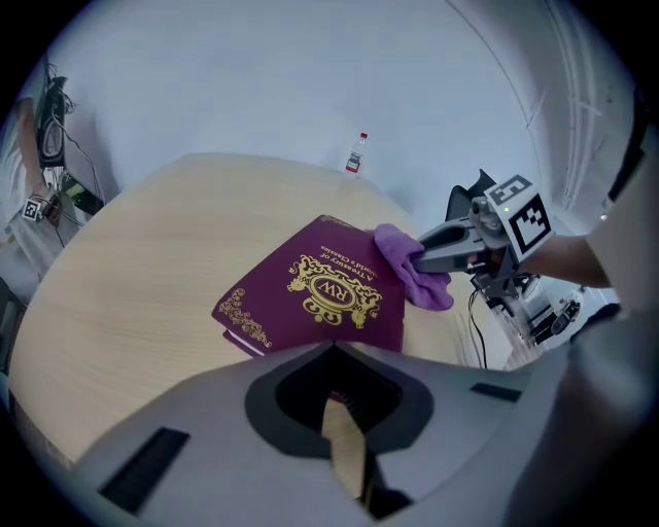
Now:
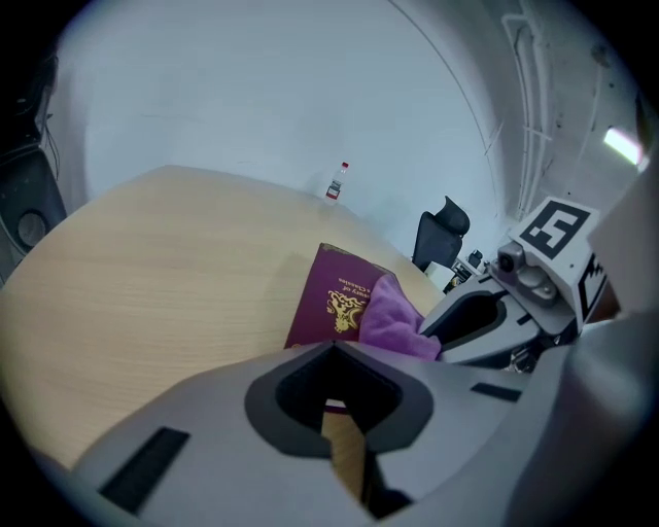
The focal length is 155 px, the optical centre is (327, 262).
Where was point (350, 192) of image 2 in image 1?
[373, 166]
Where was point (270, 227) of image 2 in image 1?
[273, 201]
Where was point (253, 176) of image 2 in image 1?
[271, 155]
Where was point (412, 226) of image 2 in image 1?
[442, 202]
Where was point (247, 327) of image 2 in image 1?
[224, 283]
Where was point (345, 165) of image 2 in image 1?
[364, 135]
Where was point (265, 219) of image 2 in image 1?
[270, 193]
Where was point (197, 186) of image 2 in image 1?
[213, 170]
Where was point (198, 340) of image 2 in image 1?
[184, 290]
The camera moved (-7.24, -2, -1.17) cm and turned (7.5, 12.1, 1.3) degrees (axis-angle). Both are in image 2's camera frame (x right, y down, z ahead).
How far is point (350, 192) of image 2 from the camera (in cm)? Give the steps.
In image 1: (373, 166)
Lens distortion: too large to triangulate
Estimated depth ≈ 94.0 cm
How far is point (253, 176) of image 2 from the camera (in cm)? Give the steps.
In image 1: (271, 155)
Lens distortion: too large to triangulate
Estimated depth ≈ 67.8 cm
